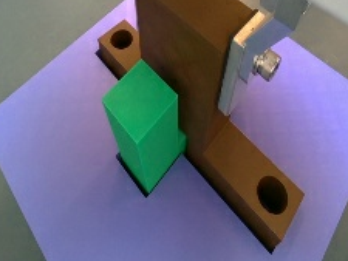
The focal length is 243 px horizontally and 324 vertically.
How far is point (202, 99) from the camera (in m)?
0.143
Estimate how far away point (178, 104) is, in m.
0.167
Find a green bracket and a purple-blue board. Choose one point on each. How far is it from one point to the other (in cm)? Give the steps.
Green bracket: pixel (140, 122), depth ≈ 12.3 cm
Purple-blue board: pixel (56, 176), depth ≈ 17.0 cm
Offset across the image ≈ 7.2 cm
Depth offset = 17.0 − 12.3 = 4.7 cm
Total distance = √(offset across the image² + depth offset²) = √(7.2² + 4.7²) = 8.6 cm
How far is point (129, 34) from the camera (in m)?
0.233
